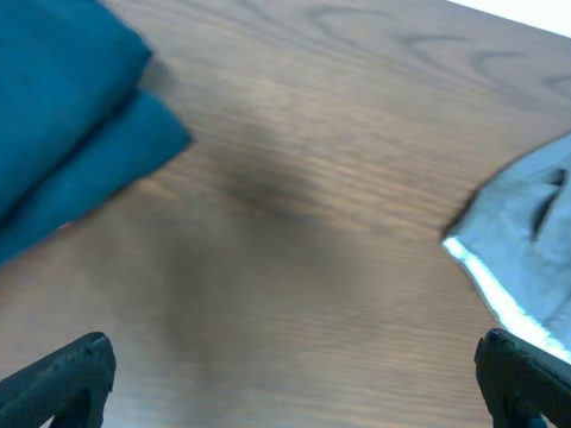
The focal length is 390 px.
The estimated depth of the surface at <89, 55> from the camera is twenty-two centimetres.
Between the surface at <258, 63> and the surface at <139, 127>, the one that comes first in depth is the surface at <139, 127>.
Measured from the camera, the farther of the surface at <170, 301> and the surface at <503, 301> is the surface at <503, 301>.
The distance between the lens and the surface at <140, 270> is twenty-eight centimetres.
